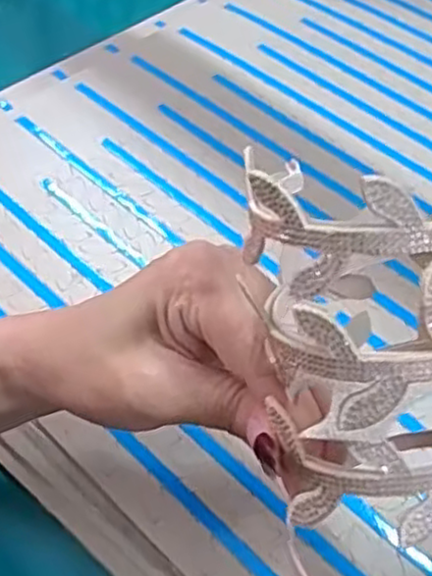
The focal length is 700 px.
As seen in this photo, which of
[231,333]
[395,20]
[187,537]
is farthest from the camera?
[395,20]

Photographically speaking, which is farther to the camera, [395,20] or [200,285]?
[395,20]

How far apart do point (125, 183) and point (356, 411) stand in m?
0.266

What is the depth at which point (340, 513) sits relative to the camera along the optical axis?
29.3cm

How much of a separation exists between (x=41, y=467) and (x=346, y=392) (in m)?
0.197

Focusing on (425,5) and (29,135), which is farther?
(425,5)

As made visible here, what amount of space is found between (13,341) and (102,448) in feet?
0.263

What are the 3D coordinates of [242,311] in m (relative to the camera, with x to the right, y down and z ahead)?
(0.008, 0.007, 0.220)

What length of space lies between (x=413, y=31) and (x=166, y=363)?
369mm

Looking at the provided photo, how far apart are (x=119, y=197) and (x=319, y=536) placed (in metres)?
0.216

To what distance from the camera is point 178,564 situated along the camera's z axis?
295 millimetres

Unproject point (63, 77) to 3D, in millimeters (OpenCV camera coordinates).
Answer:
(-104, -144, 477)

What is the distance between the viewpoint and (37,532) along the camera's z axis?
337mm

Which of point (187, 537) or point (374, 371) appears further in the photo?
point (187, 537)

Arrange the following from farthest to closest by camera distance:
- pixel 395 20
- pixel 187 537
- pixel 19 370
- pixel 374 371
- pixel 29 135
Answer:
pixel 395 20, pixel 29 135, pixel 187 537, pixel 19 370, pixel 374 371

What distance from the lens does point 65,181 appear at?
1.355ft

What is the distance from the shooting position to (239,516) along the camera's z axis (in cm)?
29.9

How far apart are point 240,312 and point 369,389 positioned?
0.056 m

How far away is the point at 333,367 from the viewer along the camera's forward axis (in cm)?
18.0

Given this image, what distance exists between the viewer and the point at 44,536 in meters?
0.336

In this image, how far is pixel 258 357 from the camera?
0.700ft

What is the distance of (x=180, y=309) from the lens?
22.7 centimetres

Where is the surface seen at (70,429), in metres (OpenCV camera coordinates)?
(-0.067, 0.065, 0.332)
